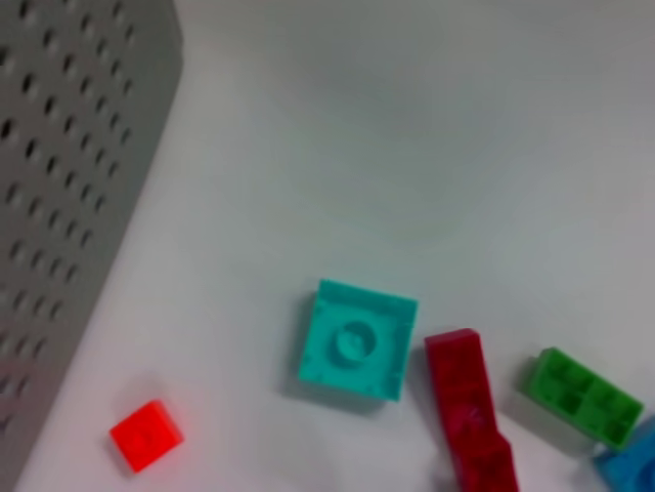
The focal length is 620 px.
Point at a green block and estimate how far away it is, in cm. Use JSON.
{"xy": [601, 410], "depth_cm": 19.0}
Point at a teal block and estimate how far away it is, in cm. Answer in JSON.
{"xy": [360, 330], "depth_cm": 19.4}
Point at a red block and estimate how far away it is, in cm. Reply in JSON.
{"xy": [146, 435], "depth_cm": 18.7}
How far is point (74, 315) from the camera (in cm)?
17.6
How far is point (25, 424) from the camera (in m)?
0.169
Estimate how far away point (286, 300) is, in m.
0.202
